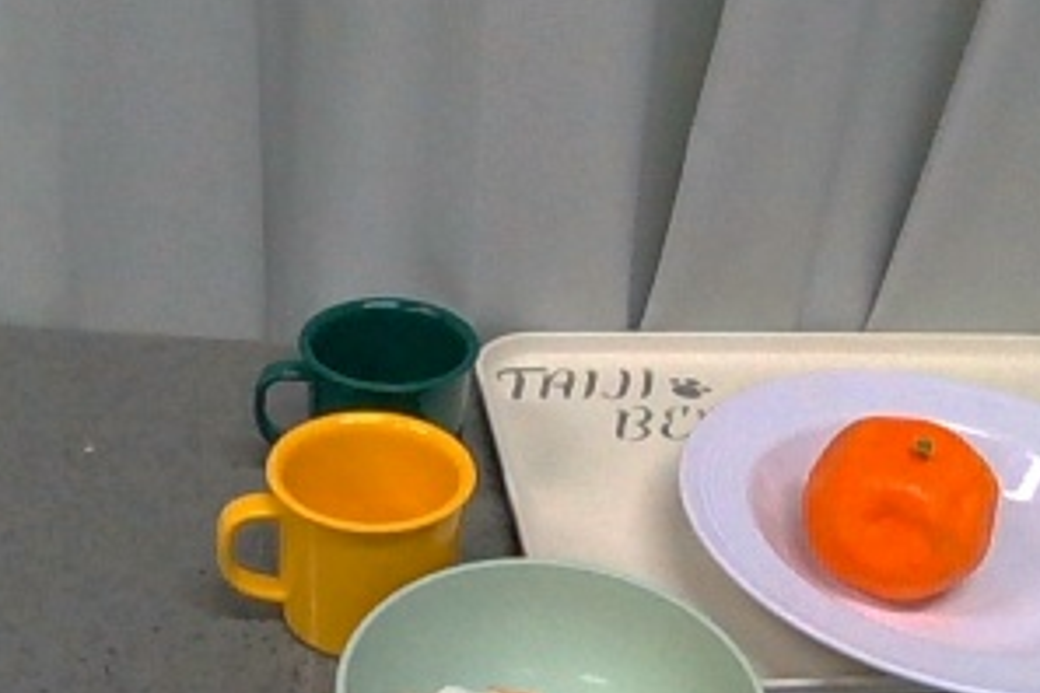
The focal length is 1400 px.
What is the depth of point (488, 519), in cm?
60.7
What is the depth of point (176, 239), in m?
0.705
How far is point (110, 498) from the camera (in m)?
0.611
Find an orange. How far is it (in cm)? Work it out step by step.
Position in the image: (901, 495)
Endpoints: (803, 509), (996, 509)
Size in pixels = 996 − 803 = 193 px
Real size ≈ 7.3 cm
Distance = focal length × real size / size in pixels = 1400 × 7.3 / 193 = 53.0 cm
